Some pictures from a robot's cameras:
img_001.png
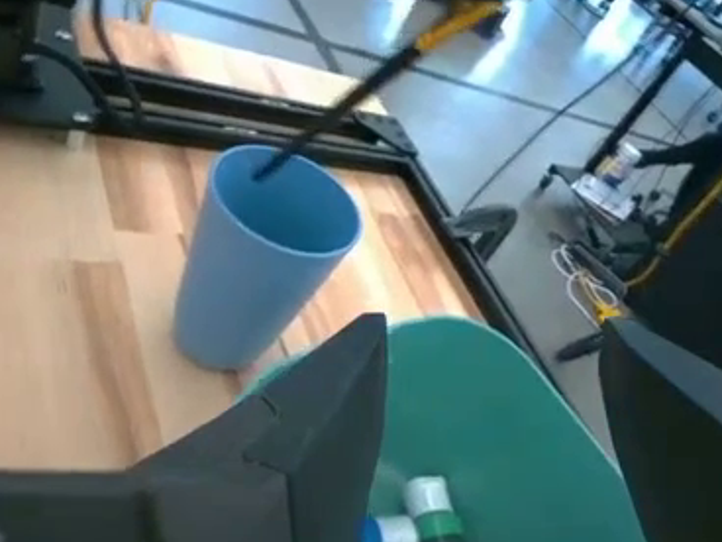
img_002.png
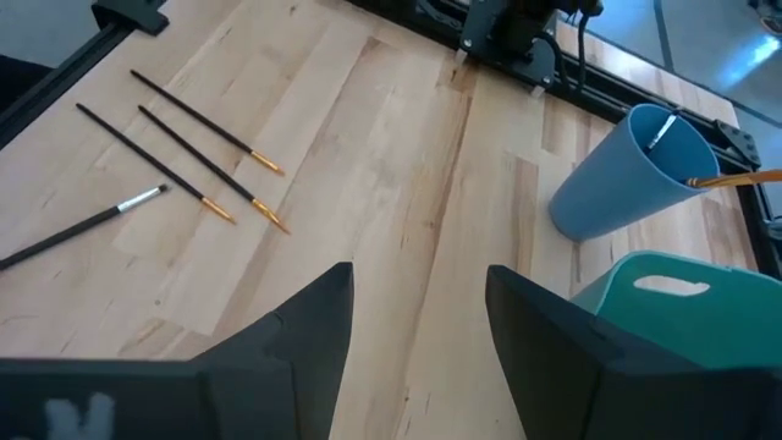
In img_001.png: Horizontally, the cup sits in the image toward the left.
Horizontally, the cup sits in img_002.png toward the right.
